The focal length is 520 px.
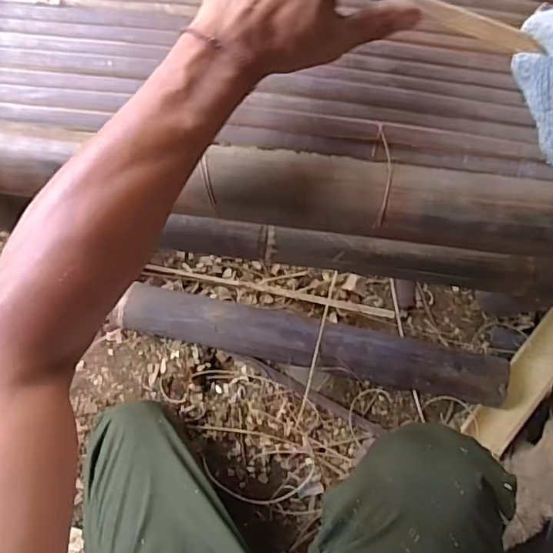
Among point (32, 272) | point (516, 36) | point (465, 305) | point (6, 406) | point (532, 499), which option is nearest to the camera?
point (6, 406)

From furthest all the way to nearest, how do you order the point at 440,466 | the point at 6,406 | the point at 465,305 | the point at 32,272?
the point at 465,305 → the point at 440,466 → the point at 32,272 → the point at 6,406

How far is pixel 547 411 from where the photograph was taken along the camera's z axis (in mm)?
693

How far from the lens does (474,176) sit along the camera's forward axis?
1.318 ft

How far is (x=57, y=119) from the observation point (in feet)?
1.398

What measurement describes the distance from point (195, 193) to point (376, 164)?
137 mm

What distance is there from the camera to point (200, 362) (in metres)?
0.772

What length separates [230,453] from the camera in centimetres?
75.6

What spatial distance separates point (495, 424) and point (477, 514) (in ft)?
1.168

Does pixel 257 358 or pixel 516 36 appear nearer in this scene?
pixel 516 36

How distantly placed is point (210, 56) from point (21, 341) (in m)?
0.198

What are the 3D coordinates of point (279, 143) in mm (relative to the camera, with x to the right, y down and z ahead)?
(3, -104, 419)

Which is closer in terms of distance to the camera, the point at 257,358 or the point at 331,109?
the point at 331,109

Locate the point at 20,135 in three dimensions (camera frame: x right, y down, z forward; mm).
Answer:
(-199, -109, 421)

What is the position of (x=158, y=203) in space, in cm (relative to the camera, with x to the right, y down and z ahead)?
(-7.3, -4.5, 32.9)

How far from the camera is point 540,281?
0.550 m

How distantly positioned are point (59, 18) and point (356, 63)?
0.245m

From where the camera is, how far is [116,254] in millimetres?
311

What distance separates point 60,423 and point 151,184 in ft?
0.468

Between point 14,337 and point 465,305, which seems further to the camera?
point 465,305

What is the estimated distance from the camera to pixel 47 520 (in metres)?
0.233

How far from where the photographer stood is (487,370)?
69.7 centimetres

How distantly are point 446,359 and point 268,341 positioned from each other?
24.7 cm
